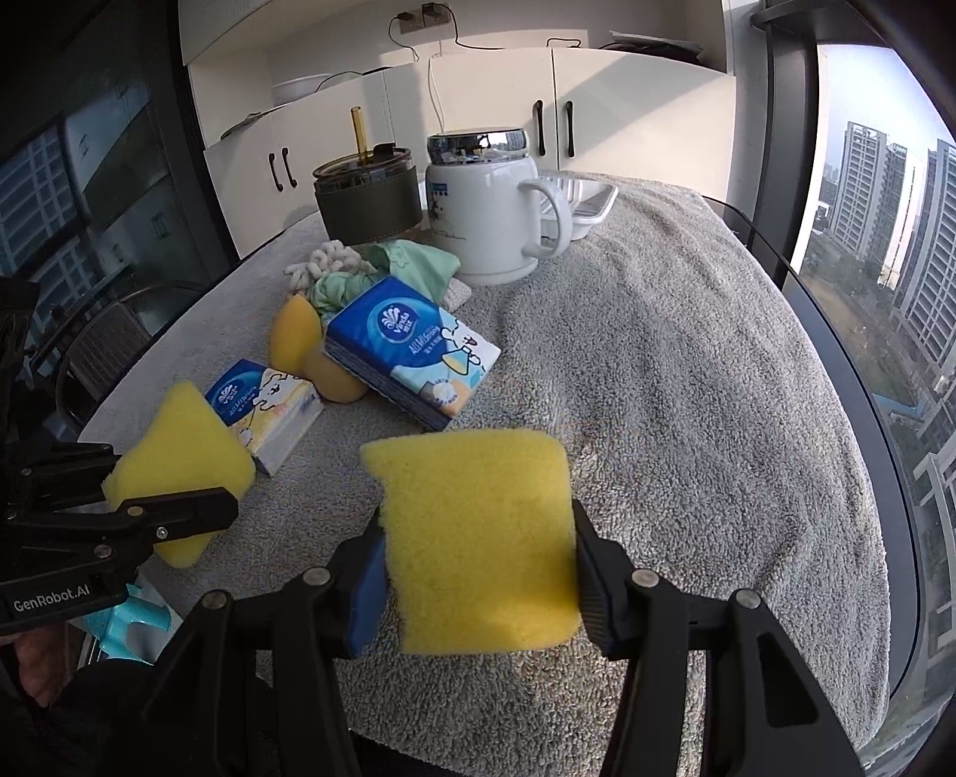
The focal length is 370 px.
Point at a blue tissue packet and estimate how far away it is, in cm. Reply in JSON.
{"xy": [406, 346], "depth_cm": 16.1}
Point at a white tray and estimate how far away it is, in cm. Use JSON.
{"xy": [589, 198], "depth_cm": 41.4}
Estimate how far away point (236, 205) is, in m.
0.902
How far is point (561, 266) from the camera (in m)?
0.278
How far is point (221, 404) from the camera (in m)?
0.175
